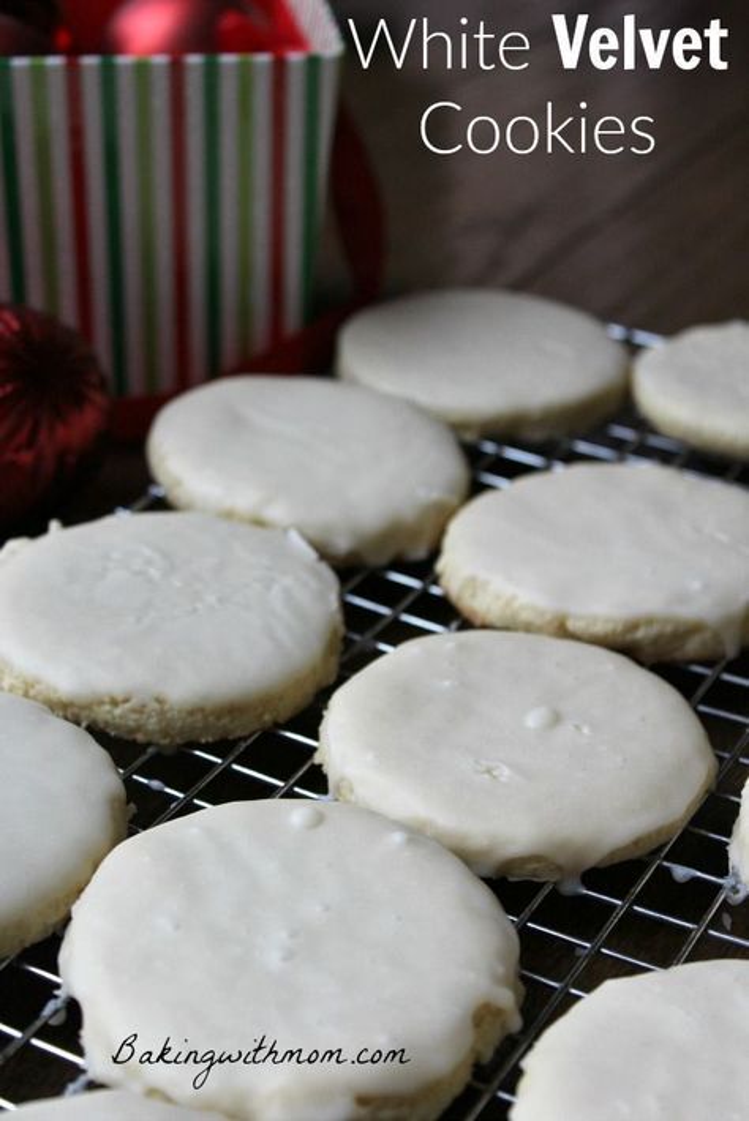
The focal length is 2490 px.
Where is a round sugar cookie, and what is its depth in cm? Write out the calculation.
Pixel: (517, 750)
Edge pixels: (324, 725), (713, 776)
Apparent size = √((713 − 324)² + (776 − 725)²) = 392 px
Physical size ≈ 7.0 cm
Depth = focal length × physical size / apparent size = 2490 × 7.0 / 392 = 44.5 cm
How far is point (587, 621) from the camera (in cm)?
48.7
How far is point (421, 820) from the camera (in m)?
0.428
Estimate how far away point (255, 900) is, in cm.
40.5
